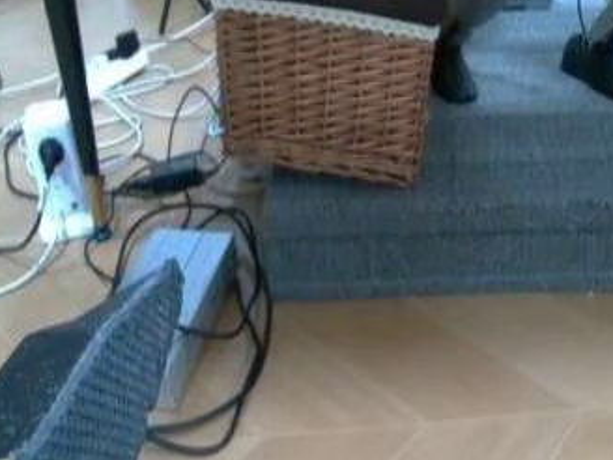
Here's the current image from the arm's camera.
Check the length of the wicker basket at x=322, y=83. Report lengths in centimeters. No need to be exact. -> around 29 centimeters
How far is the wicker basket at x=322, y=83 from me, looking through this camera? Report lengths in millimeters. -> around 832 millimeters
